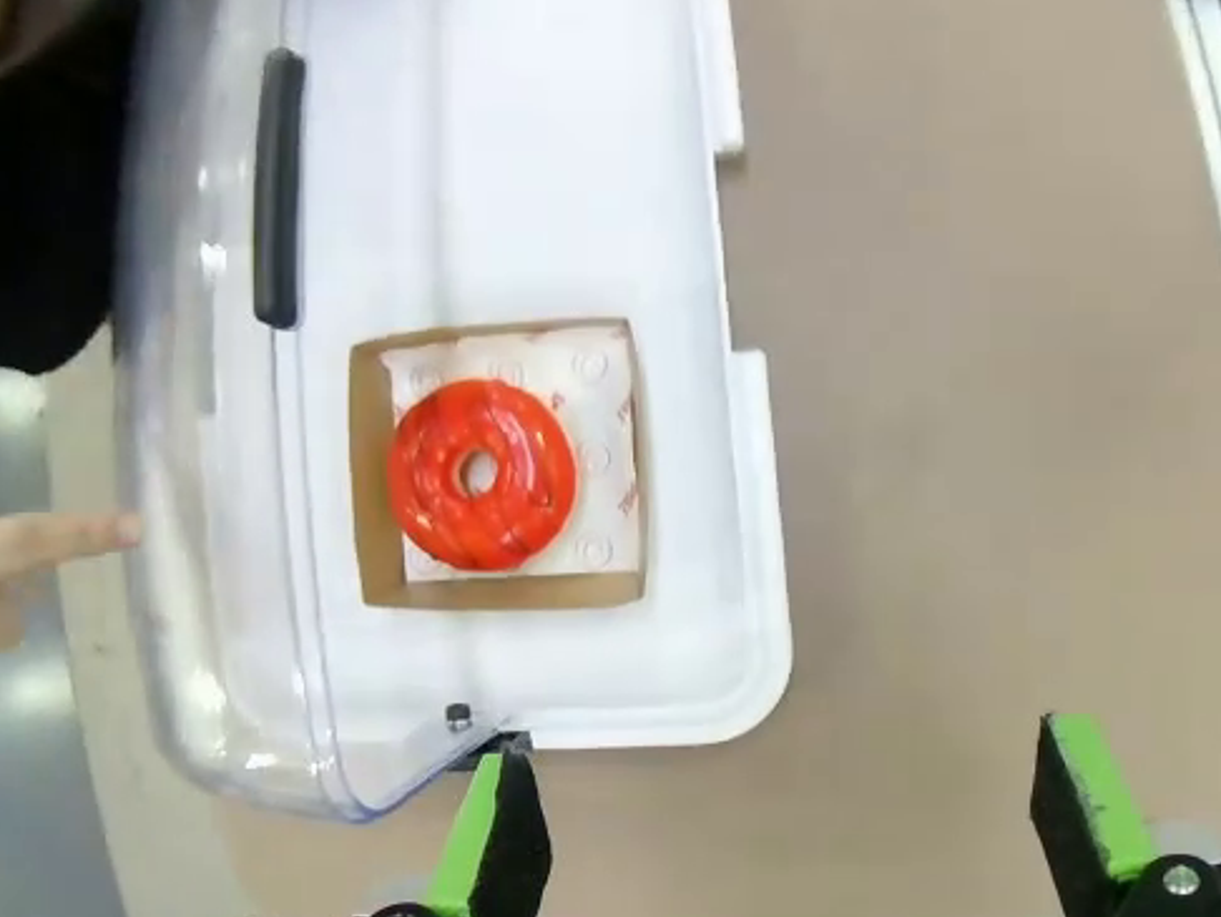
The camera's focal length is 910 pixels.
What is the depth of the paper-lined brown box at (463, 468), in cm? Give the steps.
Physical size ≈ 14.3 cm
Edge pixels: (354, 474), (642, 460)
Size in the image = √((642 - 354)² + (474 - 460)²) = 288 px
Distance = focal length × physical size / size in the image = 910 × 14.3 / 288 = 45.2 cm
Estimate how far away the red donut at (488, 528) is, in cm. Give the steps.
Physical size ≈ 8.7 cm
Edge pixels: (482, 380), (482, 569)
Size in the image = 569 - 380 = 189 px
Distance = focal length × physical size / size in the image = 910 × 8.7 / 189 = 41.9 cm
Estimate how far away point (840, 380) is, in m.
0.430
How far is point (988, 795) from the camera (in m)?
0.426
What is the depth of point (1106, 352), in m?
0.416
